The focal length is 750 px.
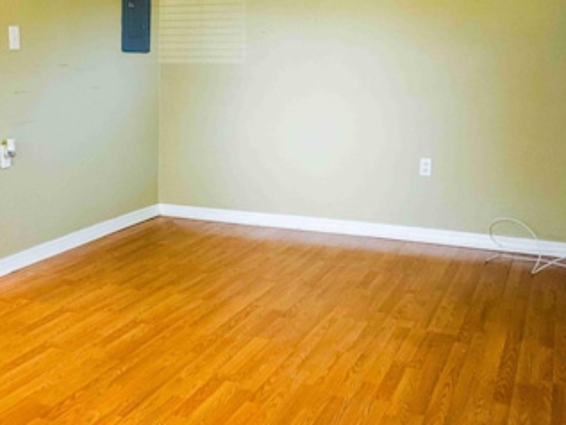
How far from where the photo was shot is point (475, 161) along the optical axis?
4645 mm

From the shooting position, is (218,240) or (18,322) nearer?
(18,322)

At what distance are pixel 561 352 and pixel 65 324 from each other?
6.75ft

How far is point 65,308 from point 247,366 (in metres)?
1.03

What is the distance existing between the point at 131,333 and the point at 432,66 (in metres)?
2.54

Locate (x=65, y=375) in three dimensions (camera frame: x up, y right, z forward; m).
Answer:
(-0.60, -0.80, 2.70)

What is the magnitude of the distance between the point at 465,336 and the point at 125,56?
2801 mm

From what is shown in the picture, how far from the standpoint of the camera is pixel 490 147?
15.1 ft

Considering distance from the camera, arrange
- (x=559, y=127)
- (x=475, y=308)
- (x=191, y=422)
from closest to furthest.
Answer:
(x=191, y=422)
(x=475, y=308)
(x=559, y=127)

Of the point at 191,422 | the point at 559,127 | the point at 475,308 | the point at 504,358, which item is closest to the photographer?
the point at 191,422

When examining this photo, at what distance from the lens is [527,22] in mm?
4410

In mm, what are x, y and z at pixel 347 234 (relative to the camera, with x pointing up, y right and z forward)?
(-142, 411, 4965)

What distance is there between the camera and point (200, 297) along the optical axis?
365cm

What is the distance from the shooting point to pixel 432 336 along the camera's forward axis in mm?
3264

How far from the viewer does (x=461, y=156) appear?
4.66 m

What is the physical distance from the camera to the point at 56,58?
413 centimetres

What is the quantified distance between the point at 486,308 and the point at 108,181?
244 centimetres

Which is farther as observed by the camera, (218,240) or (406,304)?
(218,240)

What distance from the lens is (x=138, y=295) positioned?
3623 millimetres

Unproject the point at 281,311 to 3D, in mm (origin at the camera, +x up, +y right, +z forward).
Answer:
(-456, -14, 3504)

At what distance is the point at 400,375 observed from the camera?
286 centimetres

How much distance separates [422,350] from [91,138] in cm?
247

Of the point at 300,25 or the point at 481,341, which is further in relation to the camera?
the point at 300,25
